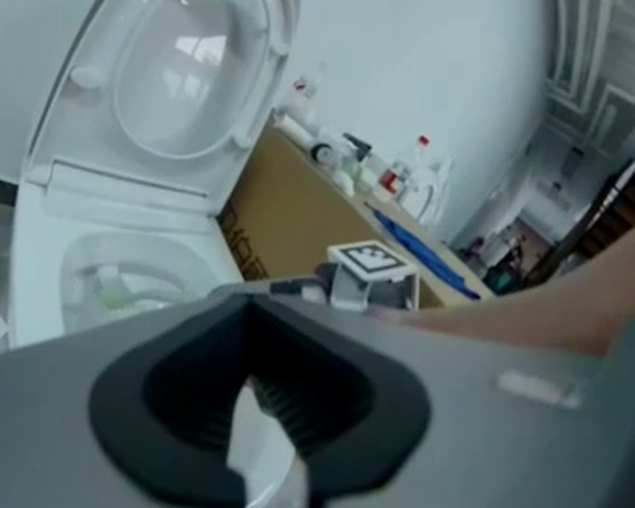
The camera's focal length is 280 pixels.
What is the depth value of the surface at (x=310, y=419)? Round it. around 10 cm
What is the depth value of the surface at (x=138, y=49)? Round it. around 29 cm
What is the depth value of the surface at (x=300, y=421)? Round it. around 10 cm
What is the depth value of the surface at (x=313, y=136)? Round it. around 61 cm
